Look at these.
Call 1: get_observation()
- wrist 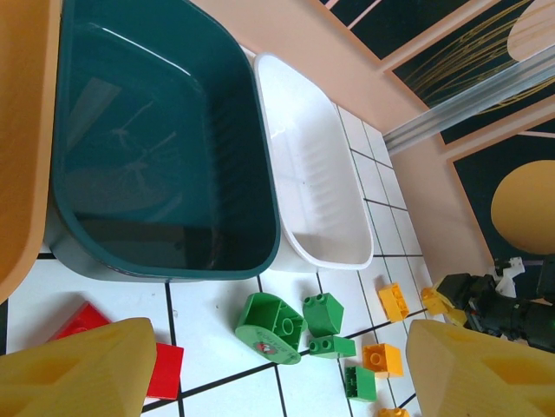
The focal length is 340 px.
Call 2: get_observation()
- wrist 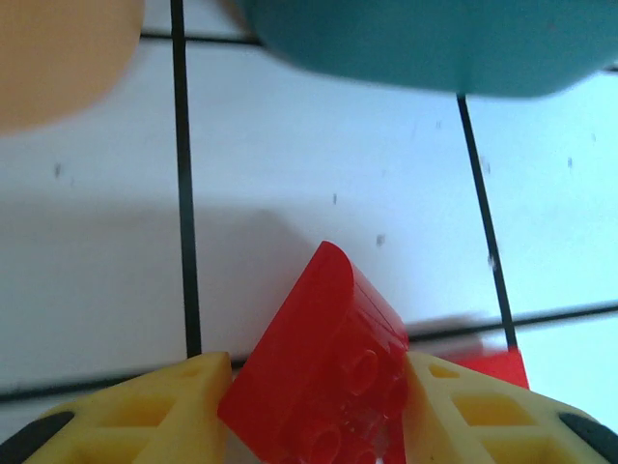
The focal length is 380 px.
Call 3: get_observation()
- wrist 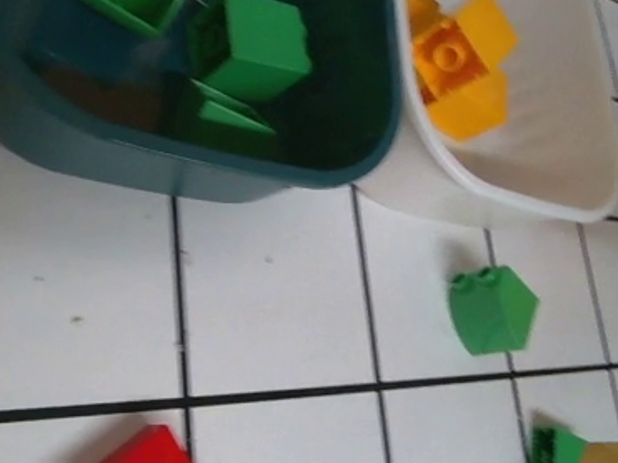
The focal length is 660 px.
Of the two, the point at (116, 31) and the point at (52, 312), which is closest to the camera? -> the point at (52, 312)
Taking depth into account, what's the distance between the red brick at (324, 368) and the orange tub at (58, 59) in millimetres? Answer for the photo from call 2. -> 106 mm
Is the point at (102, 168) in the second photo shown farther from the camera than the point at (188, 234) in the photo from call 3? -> no
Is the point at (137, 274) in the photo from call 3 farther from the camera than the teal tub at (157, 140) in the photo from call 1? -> no
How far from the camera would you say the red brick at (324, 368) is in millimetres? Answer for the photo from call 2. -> 75 mm
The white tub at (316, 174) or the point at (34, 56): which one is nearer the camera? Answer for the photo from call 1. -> the point at (34, 56)
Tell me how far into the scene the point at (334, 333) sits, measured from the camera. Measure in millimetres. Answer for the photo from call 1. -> 347 mm
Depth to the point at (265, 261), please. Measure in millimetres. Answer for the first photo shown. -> 251 mm
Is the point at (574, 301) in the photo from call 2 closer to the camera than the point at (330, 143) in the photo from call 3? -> yes
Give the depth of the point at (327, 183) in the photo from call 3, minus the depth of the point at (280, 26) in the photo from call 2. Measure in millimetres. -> 120 mm
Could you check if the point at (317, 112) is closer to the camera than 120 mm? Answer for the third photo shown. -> no
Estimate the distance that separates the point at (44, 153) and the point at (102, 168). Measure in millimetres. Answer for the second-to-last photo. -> 15 mm
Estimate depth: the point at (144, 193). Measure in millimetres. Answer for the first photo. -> 271 mm
